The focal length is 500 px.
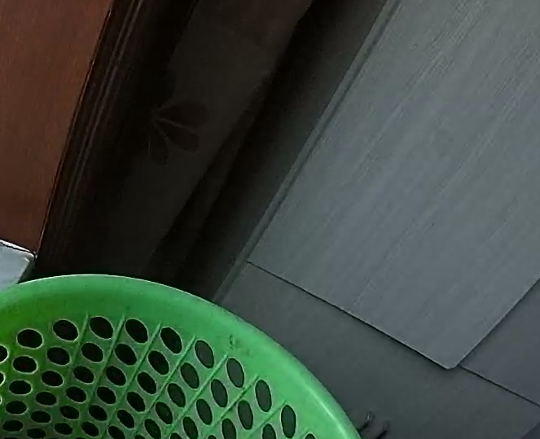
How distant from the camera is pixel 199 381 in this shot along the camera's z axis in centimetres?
31.3

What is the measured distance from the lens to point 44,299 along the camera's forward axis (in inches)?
9.35

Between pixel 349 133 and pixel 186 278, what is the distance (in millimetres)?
350

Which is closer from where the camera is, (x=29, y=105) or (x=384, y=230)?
(x=29, y=105)

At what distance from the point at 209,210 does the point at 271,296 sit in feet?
0.545

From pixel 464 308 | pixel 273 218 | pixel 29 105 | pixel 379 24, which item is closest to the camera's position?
pixel 29 105

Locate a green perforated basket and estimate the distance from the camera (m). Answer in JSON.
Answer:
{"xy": [121, 315], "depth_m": 0.278}

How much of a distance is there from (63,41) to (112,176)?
39.9 centimetres

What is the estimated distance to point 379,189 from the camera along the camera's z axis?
1.895 feet

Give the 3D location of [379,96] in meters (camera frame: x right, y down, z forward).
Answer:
(0.122, -0.137, 0.529)

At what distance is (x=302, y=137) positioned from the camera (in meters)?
0.571

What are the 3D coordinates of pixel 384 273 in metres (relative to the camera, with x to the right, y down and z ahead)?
(0.148, 0.062, 0.633)

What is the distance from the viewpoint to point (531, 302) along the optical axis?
2.164 ft

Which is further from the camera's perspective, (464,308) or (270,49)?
(464,308)

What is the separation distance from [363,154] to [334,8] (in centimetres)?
18.6

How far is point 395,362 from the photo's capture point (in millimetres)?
717

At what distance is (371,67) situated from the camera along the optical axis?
20.20 inches

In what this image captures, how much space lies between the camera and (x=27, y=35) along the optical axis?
270 mm
